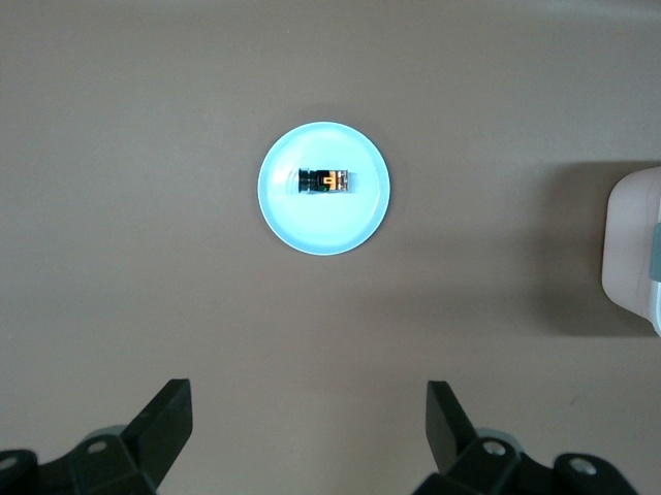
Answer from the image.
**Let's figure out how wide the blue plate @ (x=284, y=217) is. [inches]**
About 7.3 inches

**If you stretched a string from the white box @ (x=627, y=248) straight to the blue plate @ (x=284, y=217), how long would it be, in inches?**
About 18.0 inches

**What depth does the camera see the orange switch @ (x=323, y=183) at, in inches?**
About 21.5 inches

